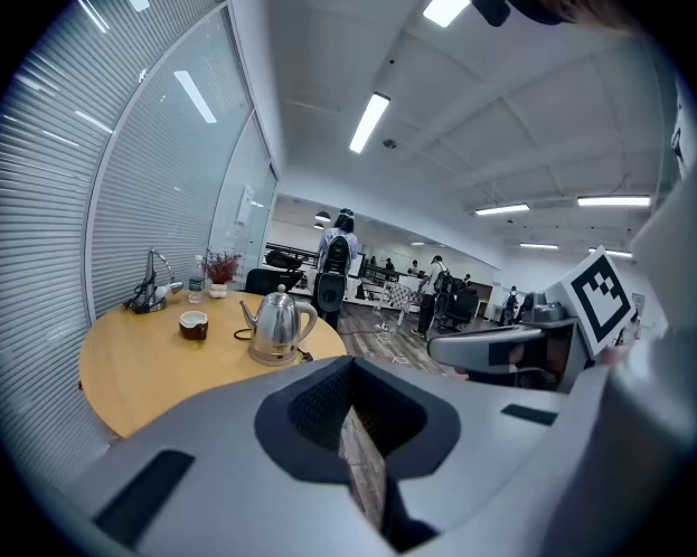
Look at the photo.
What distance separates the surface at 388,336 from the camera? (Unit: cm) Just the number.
264.1
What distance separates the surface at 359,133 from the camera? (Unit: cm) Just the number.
193.8
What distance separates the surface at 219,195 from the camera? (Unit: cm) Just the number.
119.3
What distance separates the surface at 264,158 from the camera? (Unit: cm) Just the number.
193.0
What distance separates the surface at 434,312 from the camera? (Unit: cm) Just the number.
295.8
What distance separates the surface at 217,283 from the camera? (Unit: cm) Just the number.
77.9
